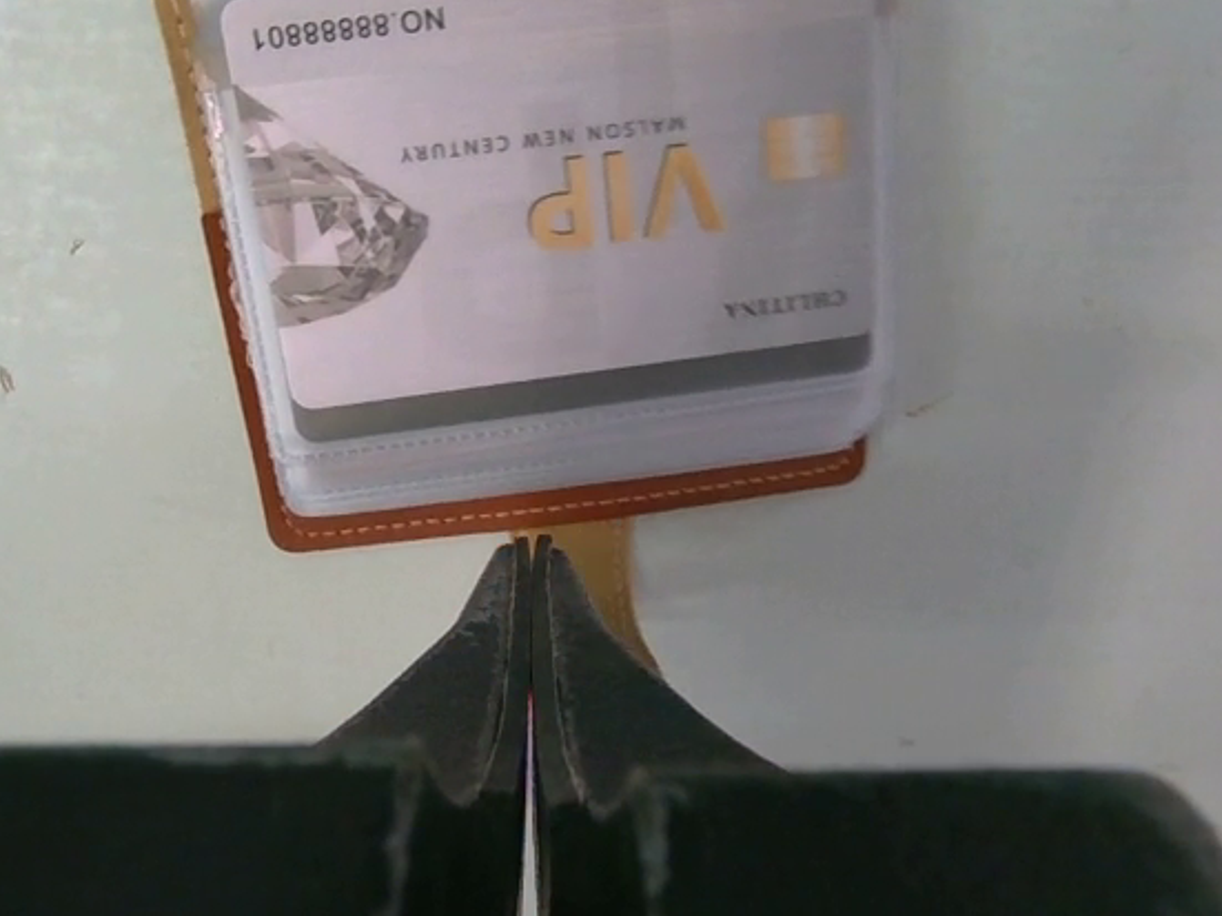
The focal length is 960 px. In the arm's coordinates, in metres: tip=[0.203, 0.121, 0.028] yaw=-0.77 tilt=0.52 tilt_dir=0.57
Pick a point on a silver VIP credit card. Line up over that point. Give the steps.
Silver VIP credit card: at (546, 189)
Spot straight below the gripper: (519, 521)
Offset right in the picture: about 0.003 m
Offset up in the picture: about 0.056 m
Picture right, in the arm's axes = (cos(yaw), sin(yaw)) = (cos(-0.77), sin(-0.77)) = (0.718, -0.696)
Picture up, in the arm's axes = (-sin(yaw), cos(yaw)) = (0.696, 0.718)
Move = offset right * picture right + offset up * picture up = 0.003 * (0.718, -0.696) + 0.056 * (0.696, 0.718) = (0.041, 0.038) m
Goal = tip + move = (0.203, 0.121) + (0.041, 0.038) = (0.244, 0.159) m
Distance to move = sqrt(0.041^2 + 0.038^2) = 0.056 m
Lined up before moving (within 0.02 m)? 0.056 >= 0.02, so no
